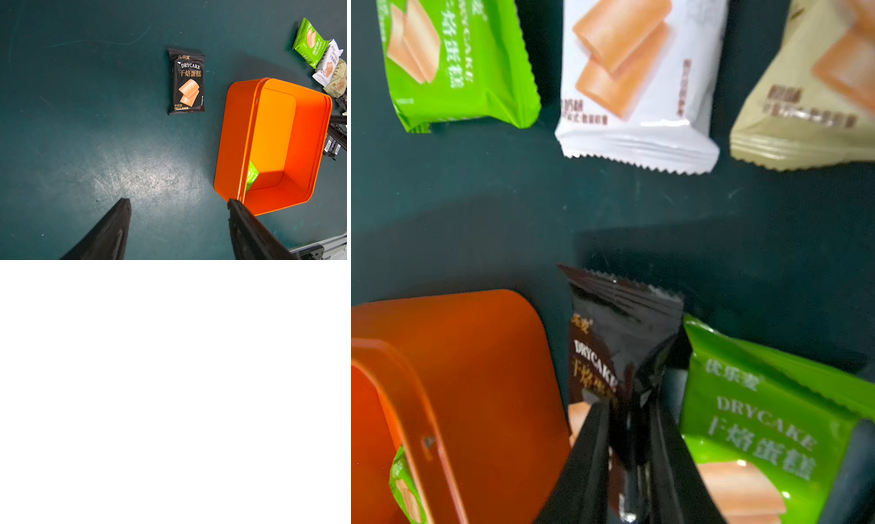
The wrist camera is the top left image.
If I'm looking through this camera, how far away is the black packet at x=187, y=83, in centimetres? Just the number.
18.1
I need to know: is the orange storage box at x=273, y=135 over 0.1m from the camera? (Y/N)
Y
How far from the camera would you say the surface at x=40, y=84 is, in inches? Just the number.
5.7
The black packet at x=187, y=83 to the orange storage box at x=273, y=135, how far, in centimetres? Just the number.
21.0
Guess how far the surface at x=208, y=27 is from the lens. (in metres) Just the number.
0.195
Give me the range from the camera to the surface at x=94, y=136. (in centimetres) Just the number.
17.0
